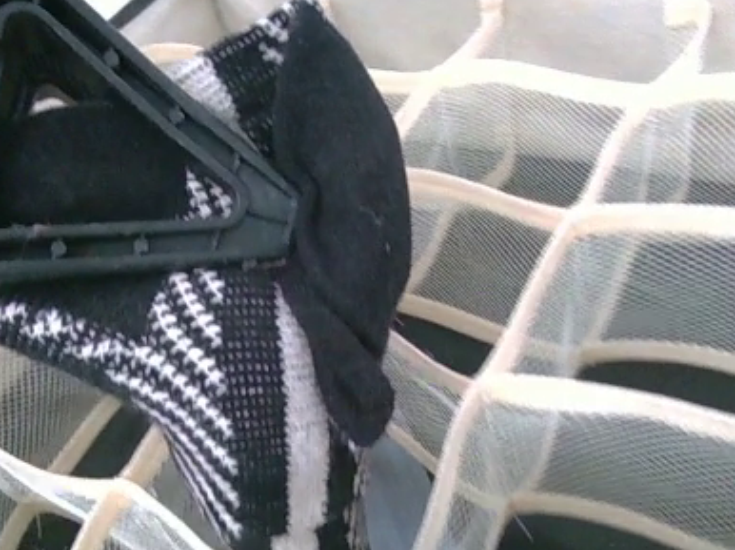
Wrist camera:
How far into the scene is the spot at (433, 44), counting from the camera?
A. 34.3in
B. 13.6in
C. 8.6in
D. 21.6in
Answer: B
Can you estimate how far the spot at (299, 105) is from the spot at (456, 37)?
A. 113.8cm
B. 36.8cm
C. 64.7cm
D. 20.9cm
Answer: D
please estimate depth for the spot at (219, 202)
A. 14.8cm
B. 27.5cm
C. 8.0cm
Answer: A
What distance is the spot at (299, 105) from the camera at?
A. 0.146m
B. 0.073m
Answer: A
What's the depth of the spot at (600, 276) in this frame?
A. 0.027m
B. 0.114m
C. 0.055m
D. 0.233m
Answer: D
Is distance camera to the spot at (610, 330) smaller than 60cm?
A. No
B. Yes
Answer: B
